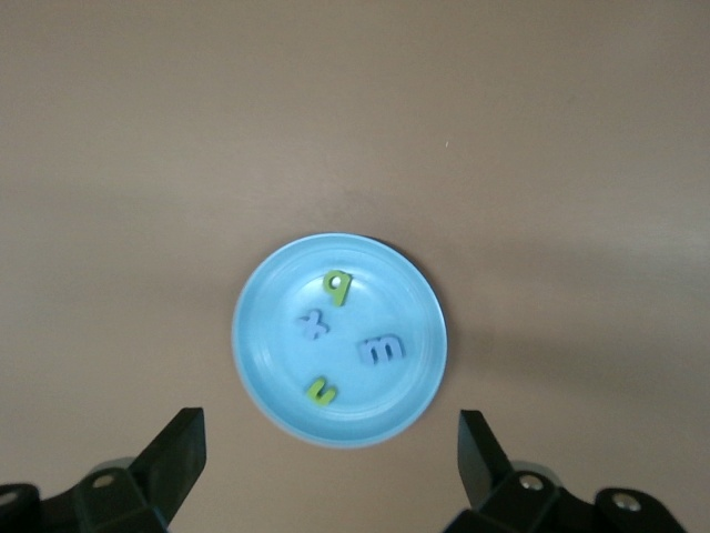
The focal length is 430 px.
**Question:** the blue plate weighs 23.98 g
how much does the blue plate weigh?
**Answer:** the blue plate weighs 23.98 g.

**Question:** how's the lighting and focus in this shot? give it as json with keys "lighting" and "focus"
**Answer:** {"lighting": "dim and a bit uneven", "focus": "slightly soft"}

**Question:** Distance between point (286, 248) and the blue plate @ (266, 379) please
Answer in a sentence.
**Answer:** They're about 0.130m apart.

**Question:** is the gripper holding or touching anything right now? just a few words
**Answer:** no, nothing

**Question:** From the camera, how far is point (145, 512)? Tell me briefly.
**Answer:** 0.086m from the camera.

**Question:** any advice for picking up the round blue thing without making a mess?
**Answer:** grip it by the rim and keep it level so the loose letters don't slide off.

